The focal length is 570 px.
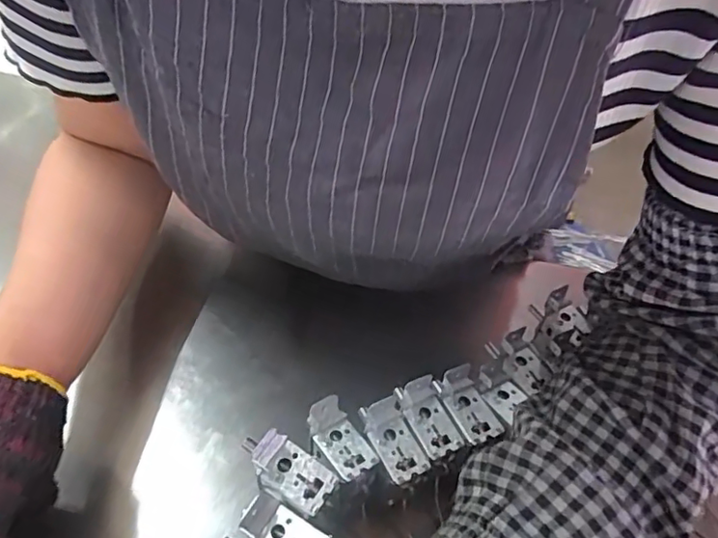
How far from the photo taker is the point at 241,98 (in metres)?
0.257

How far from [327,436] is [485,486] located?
85 millimetres

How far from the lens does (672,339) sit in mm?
277

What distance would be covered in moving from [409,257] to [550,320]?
0.404 feet

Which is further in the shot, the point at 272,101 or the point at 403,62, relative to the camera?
the point at 272,101

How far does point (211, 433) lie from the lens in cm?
35.4

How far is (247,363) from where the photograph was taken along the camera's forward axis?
0.394 metres

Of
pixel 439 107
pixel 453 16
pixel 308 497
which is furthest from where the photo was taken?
pixel 308 497

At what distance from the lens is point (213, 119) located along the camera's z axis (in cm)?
26.2

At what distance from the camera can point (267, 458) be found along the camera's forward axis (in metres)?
0.275

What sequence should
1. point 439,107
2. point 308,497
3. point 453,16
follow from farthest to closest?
point 308,497 → point 439,107 → point 453,16

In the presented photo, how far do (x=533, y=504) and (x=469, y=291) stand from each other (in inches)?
9.03

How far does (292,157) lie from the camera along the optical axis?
265 mm

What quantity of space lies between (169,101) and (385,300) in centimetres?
23.4

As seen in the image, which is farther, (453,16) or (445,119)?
(445,119)

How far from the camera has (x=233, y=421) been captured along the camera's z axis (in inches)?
14.28

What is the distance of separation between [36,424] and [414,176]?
21.9cm

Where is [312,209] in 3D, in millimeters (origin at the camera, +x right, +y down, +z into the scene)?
(-23, -30, 286)

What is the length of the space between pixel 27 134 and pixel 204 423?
0.810m

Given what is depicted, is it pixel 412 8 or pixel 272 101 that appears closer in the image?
pixel 412 8

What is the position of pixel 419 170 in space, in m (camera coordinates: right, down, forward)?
(0.028, -0.046, 0.263)

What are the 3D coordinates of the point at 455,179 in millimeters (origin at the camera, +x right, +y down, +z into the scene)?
(45, -41, 261)

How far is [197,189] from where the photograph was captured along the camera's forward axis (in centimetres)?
31.2
